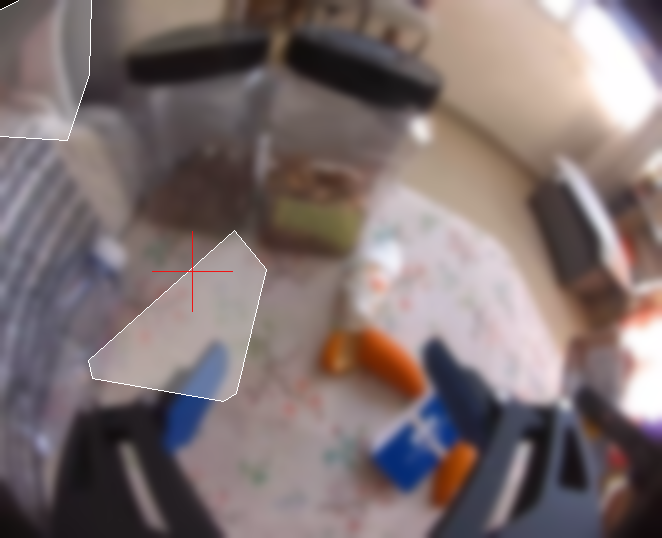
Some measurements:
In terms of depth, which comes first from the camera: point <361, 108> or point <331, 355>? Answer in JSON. {"result": "point <361, 108>"}
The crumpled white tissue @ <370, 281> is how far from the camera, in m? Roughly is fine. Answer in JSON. {"result_m": 0.19}
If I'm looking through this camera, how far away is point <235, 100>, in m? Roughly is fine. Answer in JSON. {"result_m": 0.11}
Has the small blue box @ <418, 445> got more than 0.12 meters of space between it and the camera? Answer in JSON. {"result": true}
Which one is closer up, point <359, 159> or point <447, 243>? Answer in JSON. {"result": "point <359, 159>"}
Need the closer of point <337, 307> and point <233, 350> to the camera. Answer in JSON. {"result": "point <233, 350>"}
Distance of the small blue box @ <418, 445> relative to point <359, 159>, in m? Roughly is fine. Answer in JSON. {"result_m": 0.20}
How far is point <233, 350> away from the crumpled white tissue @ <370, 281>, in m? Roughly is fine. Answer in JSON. {"result_m": 0.11}
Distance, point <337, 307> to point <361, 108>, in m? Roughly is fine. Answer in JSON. {"result_m": 0.15}
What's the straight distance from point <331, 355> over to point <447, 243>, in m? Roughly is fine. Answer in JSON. {"result_m": 0.19}
